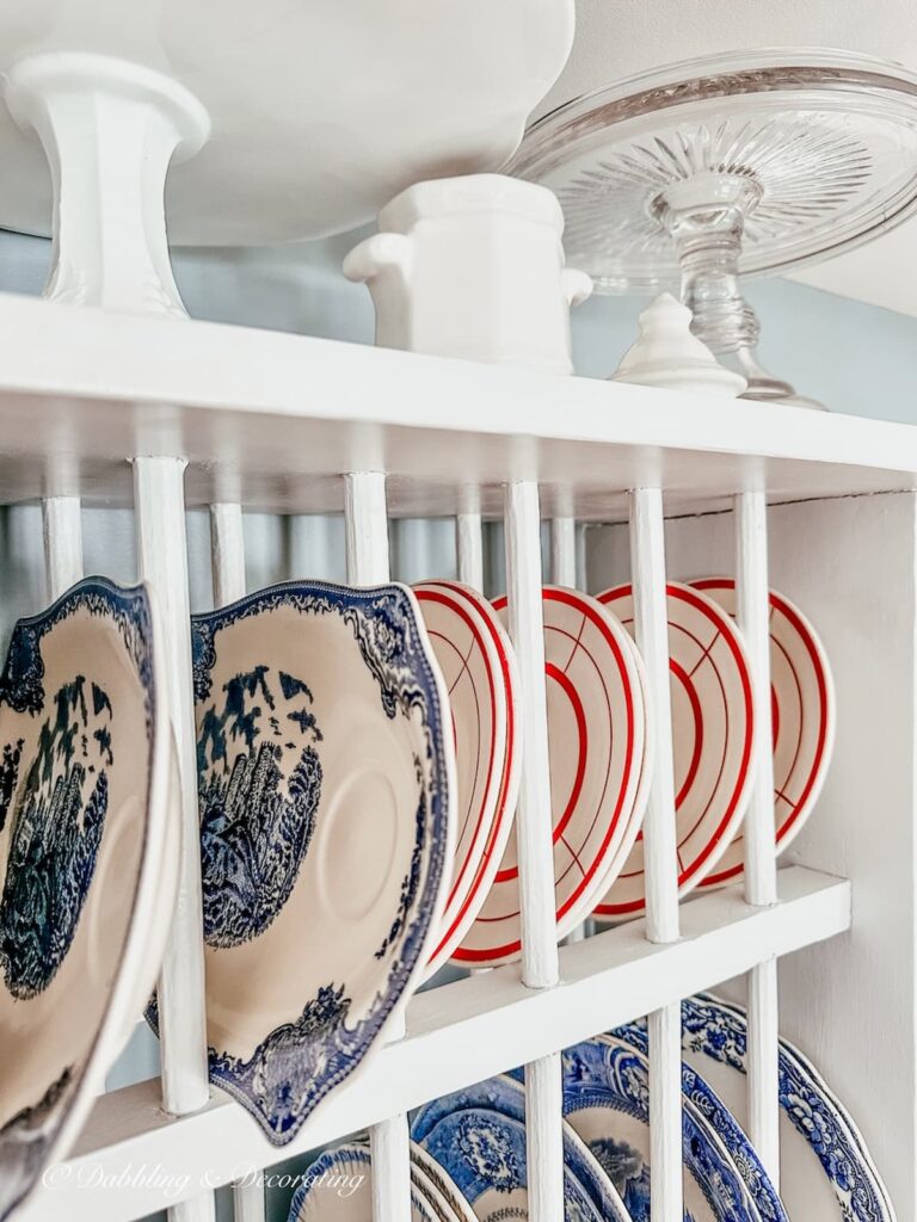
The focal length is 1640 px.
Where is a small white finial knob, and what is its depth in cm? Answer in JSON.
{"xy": [675, 355], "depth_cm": 79.3}
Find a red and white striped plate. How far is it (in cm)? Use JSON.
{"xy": [474, 744], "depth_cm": 78.8}
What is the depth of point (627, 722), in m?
0.84
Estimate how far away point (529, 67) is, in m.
0.69
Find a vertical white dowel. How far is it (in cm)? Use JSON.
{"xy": [759, 824], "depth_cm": 93.1}
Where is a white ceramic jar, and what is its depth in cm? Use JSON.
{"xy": [473, 271], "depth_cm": 73.5}
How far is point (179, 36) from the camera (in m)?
0.65
